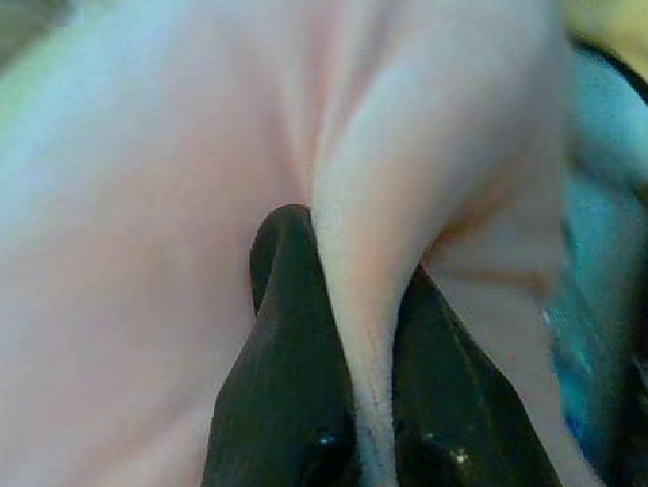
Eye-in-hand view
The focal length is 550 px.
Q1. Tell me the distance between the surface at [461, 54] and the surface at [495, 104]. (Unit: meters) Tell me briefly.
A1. 0.012 m or so.

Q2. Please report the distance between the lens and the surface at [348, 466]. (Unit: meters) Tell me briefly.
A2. Close to 0.058 m.

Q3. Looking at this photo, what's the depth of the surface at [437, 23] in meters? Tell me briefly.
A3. About 0.104 m from the camera.

